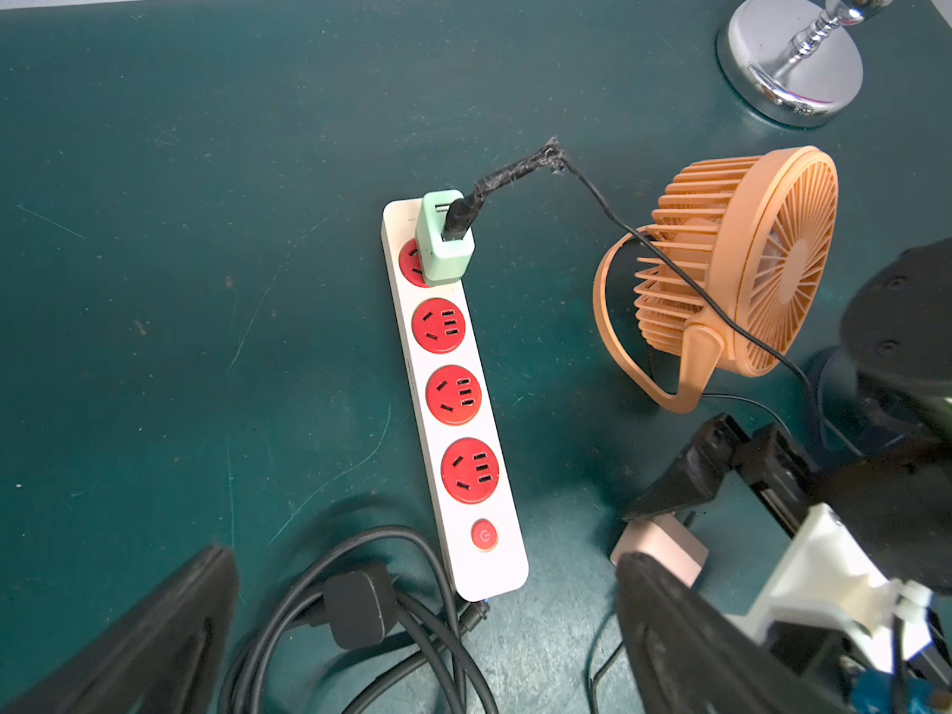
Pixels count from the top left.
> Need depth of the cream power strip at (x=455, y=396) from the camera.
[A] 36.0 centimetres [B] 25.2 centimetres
B
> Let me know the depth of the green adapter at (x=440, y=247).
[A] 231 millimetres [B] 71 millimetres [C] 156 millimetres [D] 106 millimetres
A
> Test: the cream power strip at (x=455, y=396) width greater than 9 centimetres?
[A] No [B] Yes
A
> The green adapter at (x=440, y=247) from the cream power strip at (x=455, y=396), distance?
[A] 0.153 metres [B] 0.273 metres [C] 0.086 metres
C
